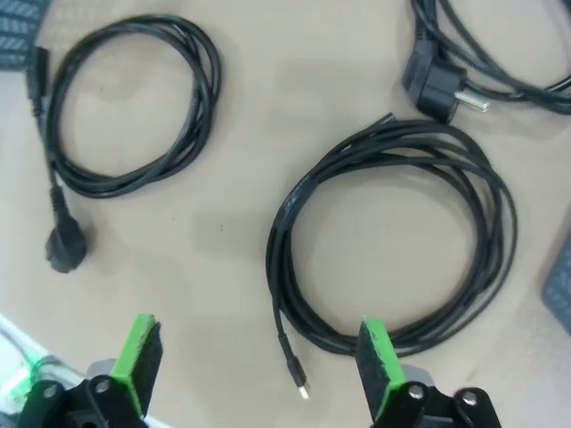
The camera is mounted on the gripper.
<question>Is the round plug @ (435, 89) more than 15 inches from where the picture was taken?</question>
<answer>Nope.</answer>
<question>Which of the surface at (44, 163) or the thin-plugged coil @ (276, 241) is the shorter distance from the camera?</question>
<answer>In the comparison between the surface at (44, 163) and the thin-plugged coil @ (276, 241), the closer to the camera is the thin-plugged coil @ (276, 241).</answer>
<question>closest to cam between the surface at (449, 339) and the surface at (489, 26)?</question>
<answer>Of the surface at (449, 339) and the surface at (489, 26), nearest the camera position is the surface at (489, 26).</answer>
